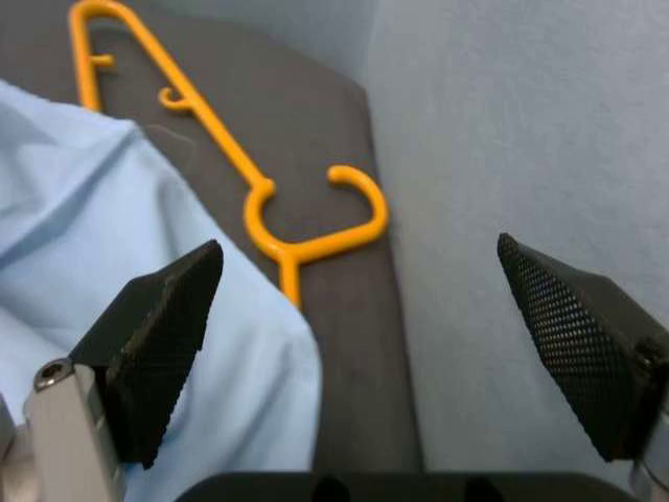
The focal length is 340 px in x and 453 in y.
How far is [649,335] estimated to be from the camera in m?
0.072

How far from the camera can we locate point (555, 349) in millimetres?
90

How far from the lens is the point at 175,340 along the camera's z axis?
0.088 meters

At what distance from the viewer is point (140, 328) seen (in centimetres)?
7.6

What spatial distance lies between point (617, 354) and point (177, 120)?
325mm

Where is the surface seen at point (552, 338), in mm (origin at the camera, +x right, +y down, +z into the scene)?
(60, 17, 91)

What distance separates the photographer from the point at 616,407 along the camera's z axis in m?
0.072

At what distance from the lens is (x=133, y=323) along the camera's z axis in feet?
0.255

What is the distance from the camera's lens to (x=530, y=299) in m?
0.100

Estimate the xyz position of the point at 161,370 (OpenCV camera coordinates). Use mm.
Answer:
(-41, 21, 82)

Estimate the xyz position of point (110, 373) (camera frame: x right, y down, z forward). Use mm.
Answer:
(-44, 18, 67)

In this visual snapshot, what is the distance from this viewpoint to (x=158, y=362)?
80 millimetres

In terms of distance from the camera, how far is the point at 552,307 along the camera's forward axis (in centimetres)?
9.0
